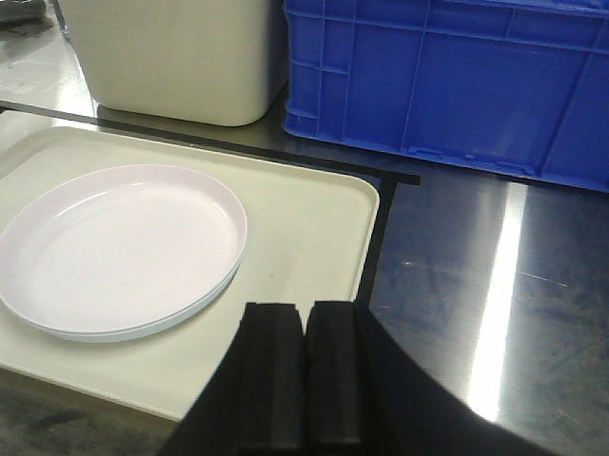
Seen from the camera, point (563, 142) lies at a depth of 43.9 cm.
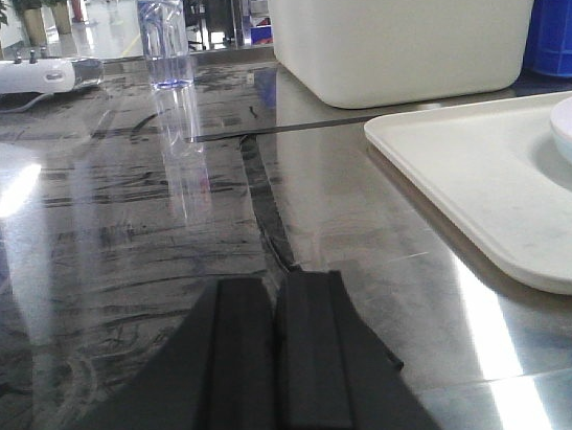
Seen from the camera, point (367, 43) lies at a depth of 48.4 cm.
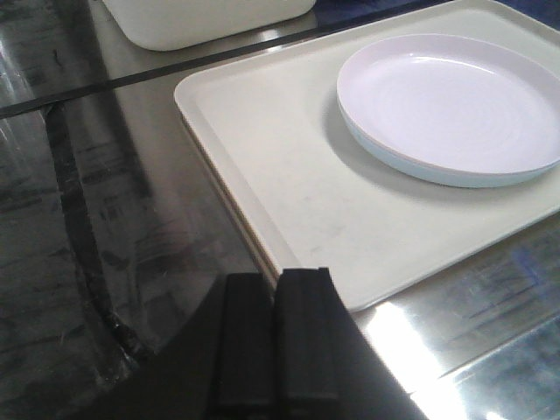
Seen from the camera, point (524, 184) lies at a depth of 30.7 cm.
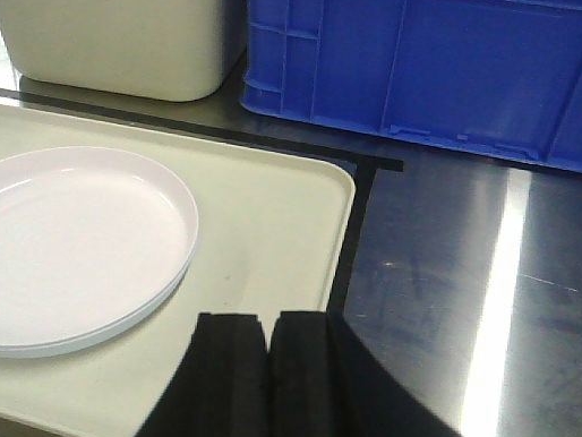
Seen from the camera, the tray near (280, 219) lies at a depth of 41.0 cm.
